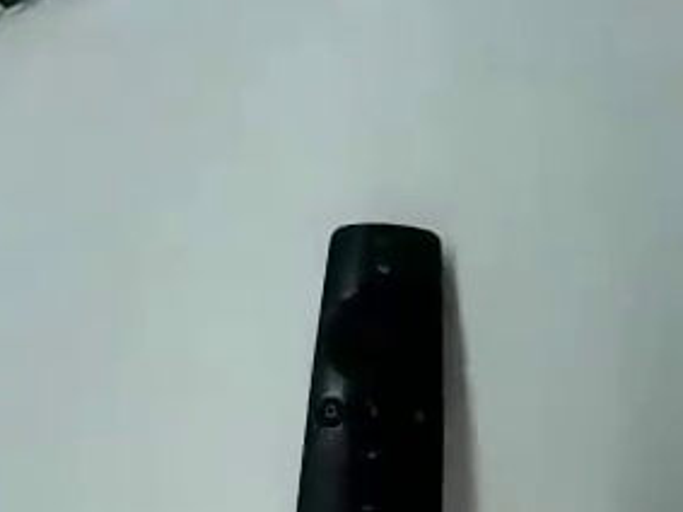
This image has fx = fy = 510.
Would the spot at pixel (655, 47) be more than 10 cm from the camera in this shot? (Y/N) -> Y
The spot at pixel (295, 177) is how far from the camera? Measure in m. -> That's 0.207 m.
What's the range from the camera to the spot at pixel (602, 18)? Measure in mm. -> 224 mm from the camera.
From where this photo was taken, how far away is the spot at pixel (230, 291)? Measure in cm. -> The spot at pixel (230, 291) sits about 18.8 cm away.
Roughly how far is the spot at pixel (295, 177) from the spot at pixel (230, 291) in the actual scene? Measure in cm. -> Roughly 5.4 cm.
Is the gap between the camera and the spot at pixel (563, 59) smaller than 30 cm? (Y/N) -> Y
